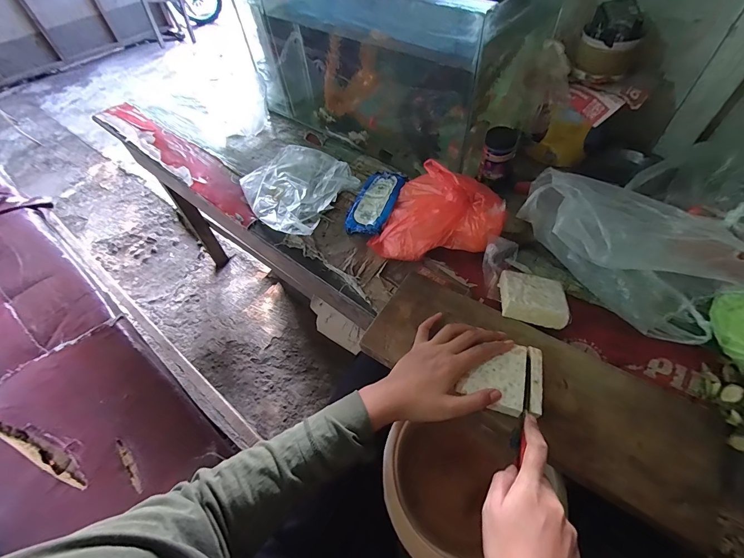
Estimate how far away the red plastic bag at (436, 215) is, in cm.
57.9
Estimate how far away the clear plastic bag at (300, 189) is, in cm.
71.3
